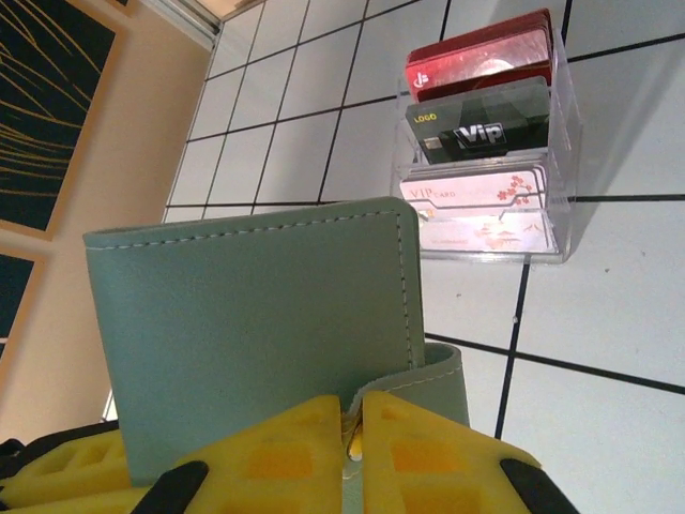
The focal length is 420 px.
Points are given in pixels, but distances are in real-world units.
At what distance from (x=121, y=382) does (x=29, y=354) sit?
61.2cm

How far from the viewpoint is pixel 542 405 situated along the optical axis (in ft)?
0.788

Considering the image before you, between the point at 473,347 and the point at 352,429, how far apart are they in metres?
0.206

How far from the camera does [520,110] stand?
9.31 inches

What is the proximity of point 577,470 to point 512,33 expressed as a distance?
0.776 ft

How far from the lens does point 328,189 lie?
0.400 metres

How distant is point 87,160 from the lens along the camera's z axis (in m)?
0.600

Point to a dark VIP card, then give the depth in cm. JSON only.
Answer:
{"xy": [482, 129], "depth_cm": 25.7}

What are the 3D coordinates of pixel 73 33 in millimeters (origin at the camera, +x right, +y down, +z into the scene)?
(-372, -315, 579)

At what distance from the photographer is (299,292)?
0.088m

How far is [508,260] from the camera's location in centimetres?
27.2

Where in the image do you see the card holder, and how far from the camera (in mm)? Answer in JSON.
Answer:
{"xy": [258, 322], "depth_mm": 89}

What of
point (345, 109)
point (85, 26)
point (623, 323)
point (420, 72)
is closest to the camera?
point (623, 323)

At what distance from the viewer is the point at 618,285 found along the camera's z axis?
0.762 feet

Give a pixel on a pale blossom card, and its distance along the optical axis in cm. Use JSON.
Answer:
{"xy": [471, 205], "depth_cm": 25.9}

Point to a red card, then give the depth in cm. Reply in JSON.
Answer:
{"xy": [482, 64], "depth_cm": 24.2}

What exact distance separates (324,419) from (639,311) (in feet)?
0.713

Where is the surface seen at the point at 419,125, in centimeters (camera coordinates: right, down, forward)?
(5.0, -8.9, 27.7)

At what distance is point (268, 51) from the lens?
53.8 centimetres

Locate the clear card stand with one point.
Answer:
(482, 254)

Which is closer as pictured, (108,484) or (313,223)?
(313,223)

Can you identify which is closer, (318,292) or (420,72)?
(318,292)
